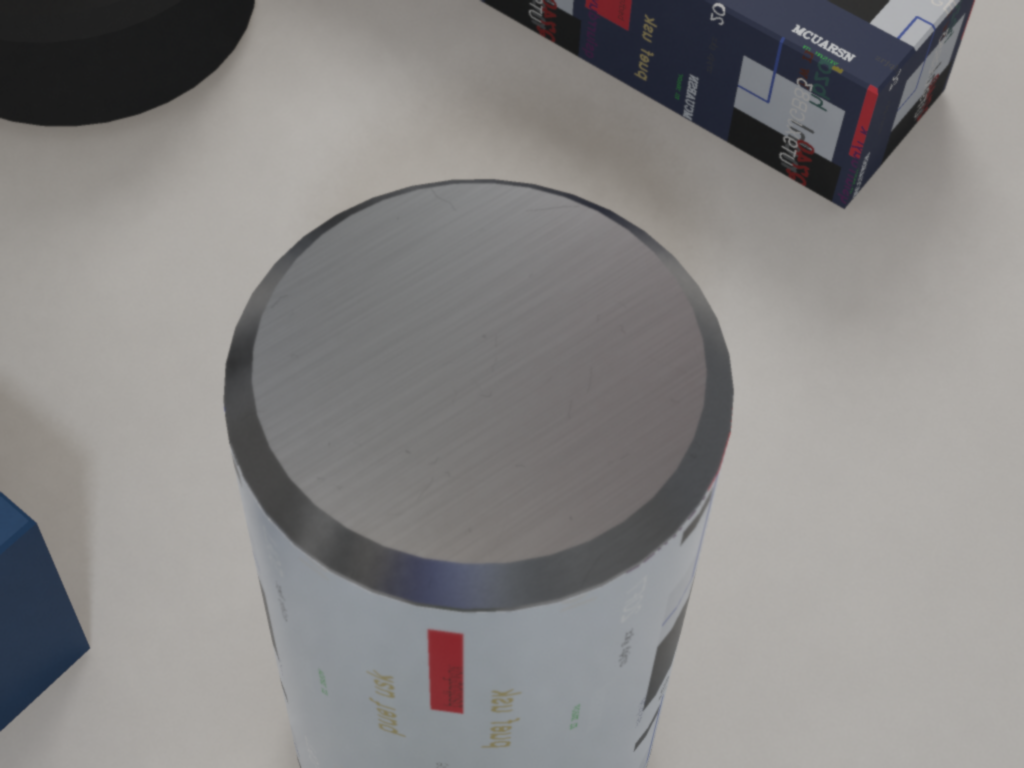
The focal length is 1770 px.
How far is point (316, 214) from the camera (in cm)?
39.2
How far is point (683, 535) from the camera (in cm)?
22.2
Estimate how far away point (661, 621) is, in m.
0.242
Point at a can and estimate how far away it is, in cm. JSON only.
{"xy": [477, 476], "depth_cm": 21.7}
